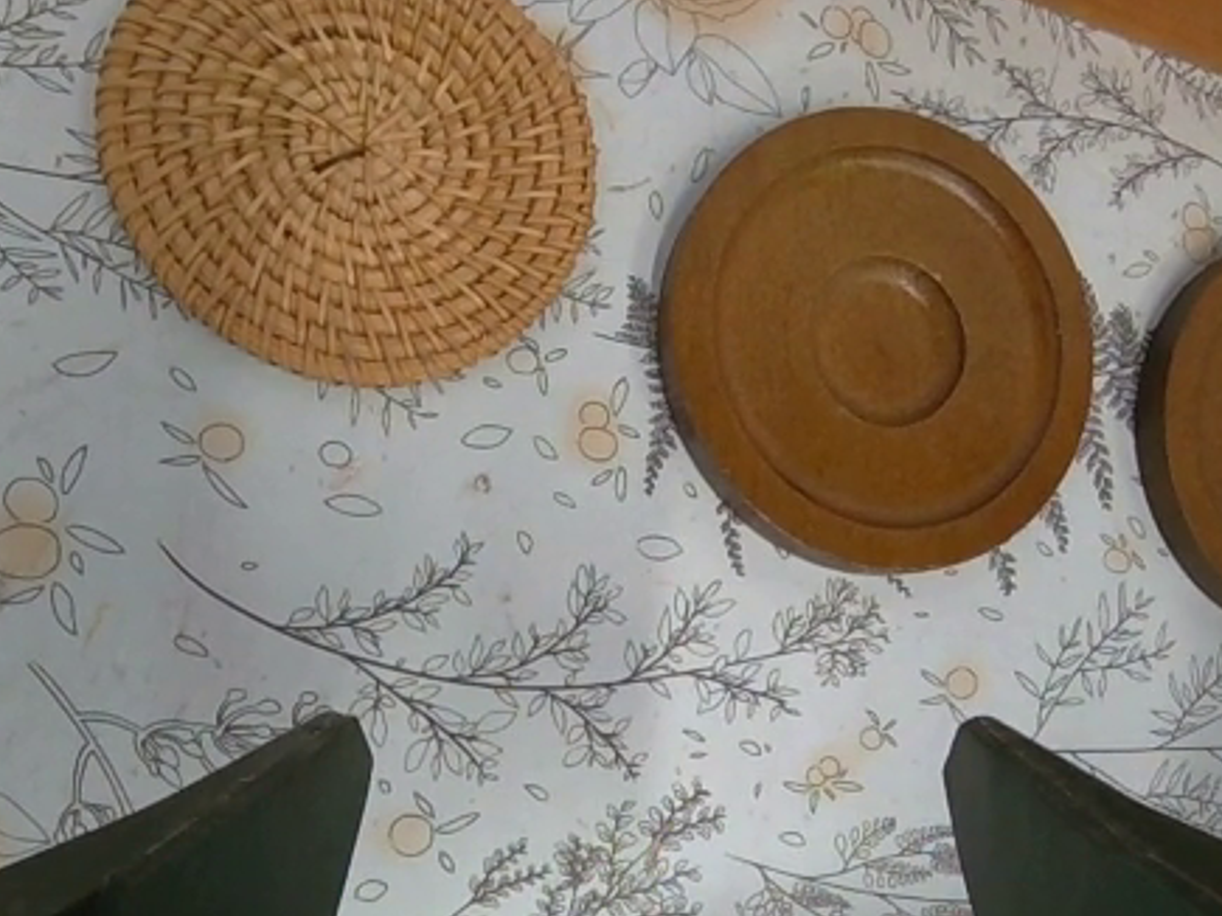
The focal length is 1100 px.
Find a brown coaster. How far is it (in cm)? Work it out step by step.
Location: (877, 335)
Opposite edges: (876, 110), (876, 568)
Span in pixels = 568 - 110 = 458 px
Actual span ≈ 10.7 cm
Depth = focal length · actual span / span in pixels = 1100 · 10.7 / 458 = 25.7 cm
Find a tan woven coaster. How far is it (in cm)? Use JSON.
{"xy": [346, 141], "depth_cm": 22.4}
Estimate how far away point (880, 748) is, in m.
0.260
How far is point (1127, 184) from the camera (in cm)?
28.7
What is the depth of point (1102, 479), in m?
0.281
